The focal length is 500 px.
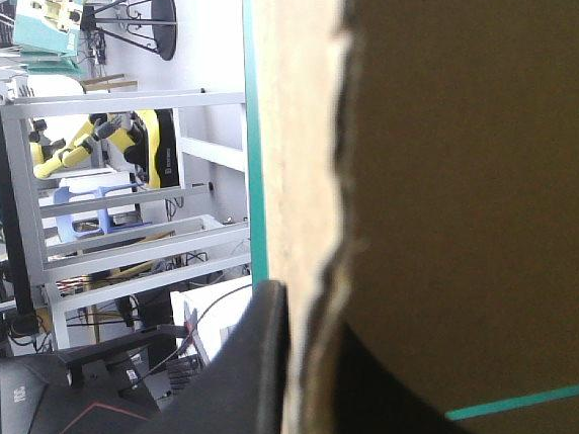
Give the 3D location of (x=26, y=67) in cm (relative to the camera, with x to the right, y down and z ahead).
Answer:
(-170.0, -97.3, 321.5)

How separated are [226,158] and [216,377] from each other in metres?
2.718

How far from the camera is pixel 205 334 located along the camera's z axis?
1647mm

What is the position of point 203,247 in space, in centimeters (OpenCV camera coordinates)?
(-39.3, 13.9, 231.3)

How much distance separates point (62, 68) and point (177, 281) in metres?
1.970

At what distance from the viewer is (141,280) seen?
7.143 ft

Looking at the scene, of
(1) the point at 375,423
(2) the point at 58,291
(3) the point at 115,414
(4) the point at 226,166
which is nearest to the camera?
(1) the point at 375,423

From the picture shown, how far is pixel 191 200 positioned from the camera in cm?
353.7

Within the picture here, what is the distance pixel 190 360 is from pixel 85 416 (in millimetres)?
422

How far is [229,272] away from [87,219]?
152.7 centimetres

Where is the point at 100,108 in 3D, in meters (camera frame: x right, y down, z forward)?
(-0.731, -0.421, 1.926)

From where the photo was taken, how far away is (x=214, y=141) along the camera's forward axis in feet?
9.920

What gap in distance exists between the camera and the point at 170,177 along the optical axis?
136.82 inches

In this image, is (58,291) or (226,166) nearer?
(58,291)

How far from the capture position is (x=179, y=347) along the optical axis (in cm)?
177.2

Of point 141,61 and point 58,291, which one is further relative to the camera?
point 141,61

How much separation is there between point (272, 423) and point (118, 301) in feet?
8.104

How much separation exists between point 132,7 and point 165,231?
189.5 cm

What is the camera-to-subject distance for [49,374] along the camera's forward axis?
1589 millimetres

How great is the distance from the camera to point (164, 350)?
5.896ft

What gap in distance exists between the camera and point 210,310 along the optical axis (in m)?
1.693

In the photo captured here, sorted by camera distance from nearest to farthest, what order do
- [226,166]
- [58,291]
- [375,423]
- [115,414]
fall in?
[375,423]
[115,414]
[58,291]
[226,166]

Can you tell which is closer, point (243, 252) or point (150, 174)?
point (243, 252)
